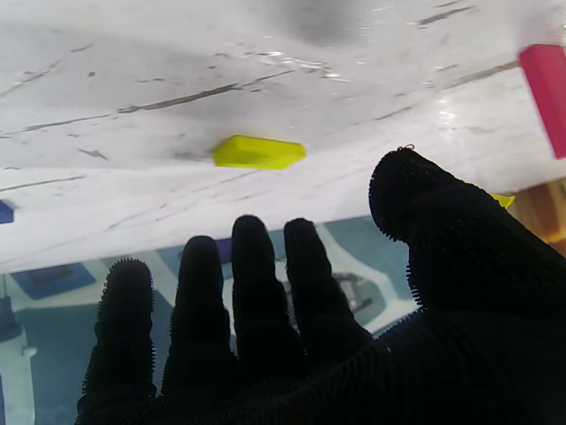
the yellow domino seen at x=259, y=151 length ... 5 cm
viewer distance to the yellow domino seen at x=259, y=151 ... 15 cm
